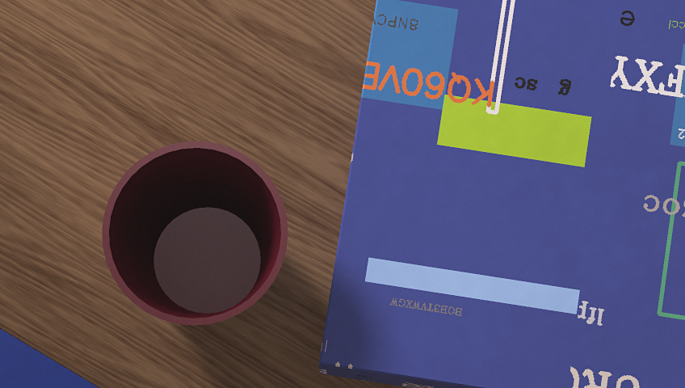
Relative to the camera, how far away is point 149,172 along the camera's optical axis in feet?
3.356

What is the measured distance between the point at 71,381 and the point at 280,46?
3.178ft

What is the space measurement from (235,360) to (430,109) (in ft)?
0.495

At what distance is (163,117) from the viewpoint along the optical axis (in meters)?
1.109

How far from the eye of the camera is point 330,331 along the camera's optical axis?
1.039 metres

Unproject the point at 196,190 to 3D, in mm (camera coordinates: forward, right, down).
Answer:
(1071, -67, -2)

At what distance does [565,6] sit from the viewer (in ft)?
3.485

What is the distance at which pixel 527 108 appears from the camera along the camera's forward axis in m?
1.055

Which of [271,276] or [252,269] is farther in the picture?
[252,269]

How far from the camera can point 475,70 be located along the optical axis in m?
1.058

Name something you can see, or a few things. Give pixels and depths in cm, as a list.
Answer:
- cup (195, 233): 109.7 cm

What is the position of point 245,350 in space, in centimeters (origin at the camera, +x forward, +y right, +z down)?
(109.2, -4.5, 7.3)

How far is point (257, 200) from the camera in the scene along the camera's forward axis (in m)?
1.045

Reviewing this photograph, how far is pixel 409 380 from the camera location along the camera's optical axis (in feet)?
3.441

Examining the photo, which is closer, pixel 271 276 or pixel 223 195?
pixel 271 276

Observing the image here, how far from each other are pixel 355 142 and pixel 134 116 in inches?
4.71

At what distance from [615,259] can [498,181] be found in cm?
6.3
